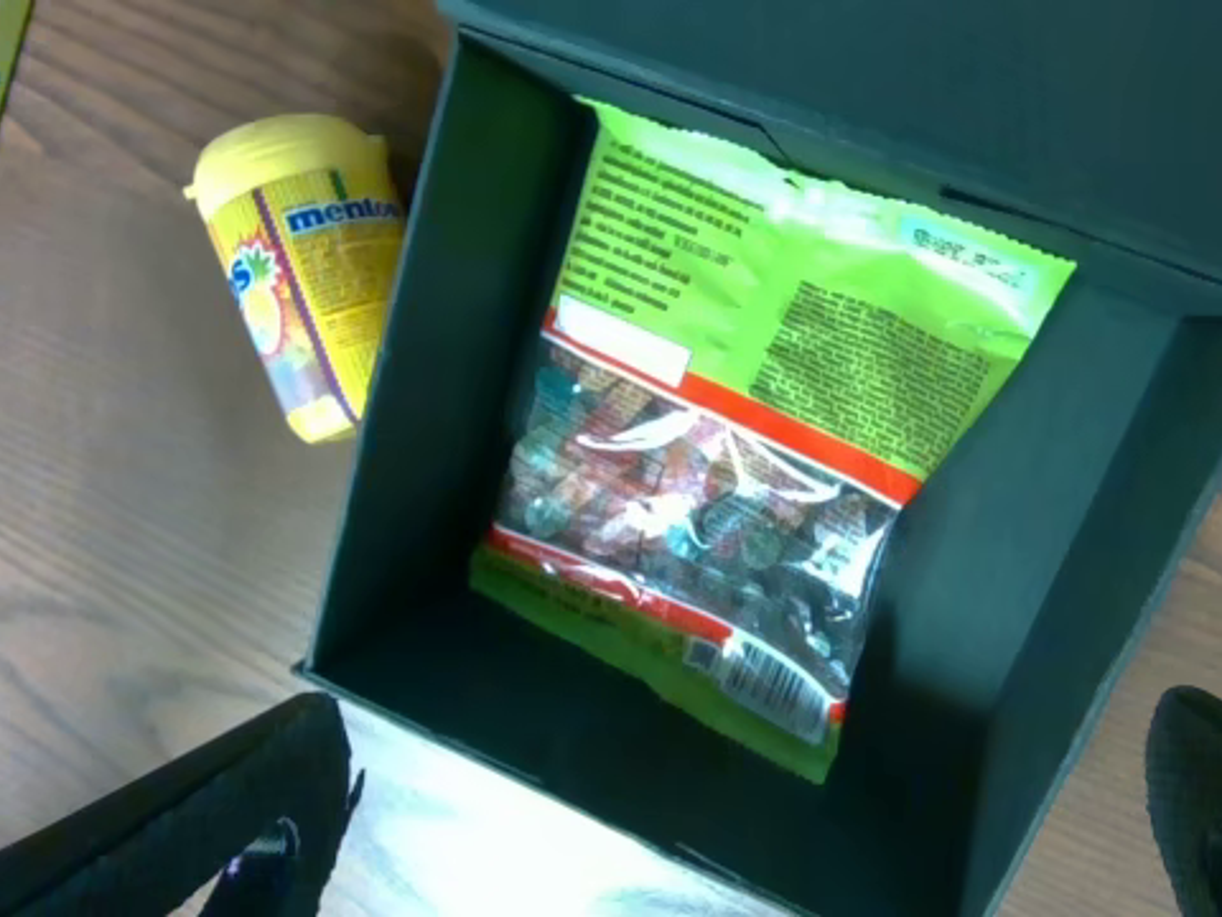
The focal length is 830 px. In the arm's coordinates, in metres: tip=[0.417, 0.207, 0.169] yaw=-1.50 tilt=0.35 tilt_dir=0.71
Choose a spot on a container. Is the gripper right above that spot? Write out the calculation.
Container: at (294, 194)
Going straight down, the gripper lands at: (848, 503)
Gap right in the image ≈ -0.158 m
Gap up in the image ≈ 0.086 m
Image right, in the arm's axes = (cos(yaw), sin(yaw)) = (cos(-1.50), sin(-1.50)) = (0.071, -0.997)
Image up, in the arm's axes = (-sin(yaw), cos(yaw)) = (0.997, 0.071)
Move = gap right * image right + gap up * image up = -0.158 * (0.071, -0.997) + 0.086 * (0.997, 0.071) = (0.075, 0.164) m
New position = tip + move = (0.417, 0.207) + (0.075, 0.164) = (0.492, 0.371) m
Length of the move = sqrt(0.075^2 + 0.164^2) = 0.180 m
Lined up (within 0.02 m)? 0.180 >= 0.02, so no
